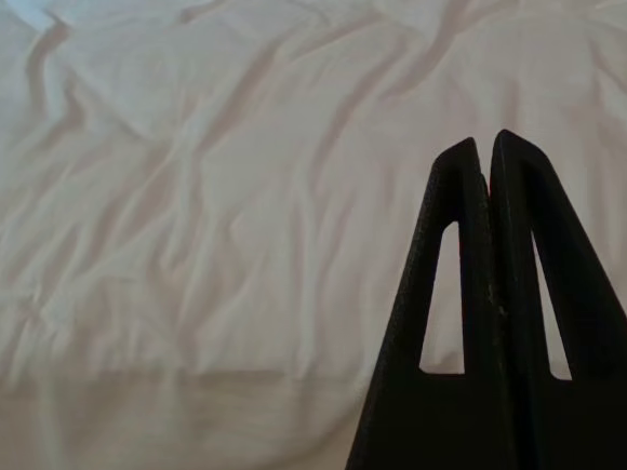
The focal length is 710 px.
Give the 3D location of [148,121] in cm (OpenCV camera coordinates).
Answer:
(-10.6, -7.6, 47.7)

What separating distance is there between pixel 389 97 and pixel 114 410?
250mm

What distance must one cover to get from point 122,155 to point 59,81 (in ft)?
0.34

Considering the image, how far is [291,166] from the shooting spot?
0.43m

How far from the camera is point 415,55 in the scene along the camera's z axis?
49.3 centimetres

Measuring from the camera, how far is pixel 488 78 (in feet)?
1.51

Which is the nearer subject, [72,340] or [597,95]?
[72,340]

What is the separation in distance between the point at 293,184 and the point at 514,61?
185mm

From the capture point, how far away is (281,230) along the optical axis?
40.0cm

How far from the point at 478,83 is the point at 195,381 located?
25.9cm

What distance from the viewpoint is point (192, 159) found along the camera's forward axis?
0.45 m

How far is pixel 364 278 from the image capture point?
0.37 metres

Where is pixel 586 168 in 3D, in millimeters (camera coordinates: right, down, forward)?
(160, -39, 390)

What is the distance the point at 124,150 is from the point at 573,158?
27.9 cm

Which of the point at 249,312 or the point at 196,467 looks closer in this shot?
the point at 249,312

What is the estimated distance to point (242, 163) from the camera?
1.432ft

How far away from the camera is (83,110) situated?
1.617 ft

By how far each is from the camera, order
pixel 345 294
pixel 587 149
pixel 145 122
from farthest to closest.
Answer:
1. pixel 145 122
2. pixel 587 149
3. pixel 345 294

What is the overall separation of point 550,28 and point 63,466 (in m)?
0.43

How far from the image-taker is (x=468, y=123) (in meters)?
0.43

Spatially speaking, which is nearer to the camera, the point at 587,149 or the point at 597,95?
the point at 587,149

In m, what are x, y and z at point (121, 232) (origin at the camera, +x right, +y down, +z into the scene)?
(-0.107, -0.002, 0.421)

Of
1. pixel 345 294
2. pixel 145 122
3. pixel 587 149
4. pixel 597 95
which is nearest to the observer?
pixel 345 294
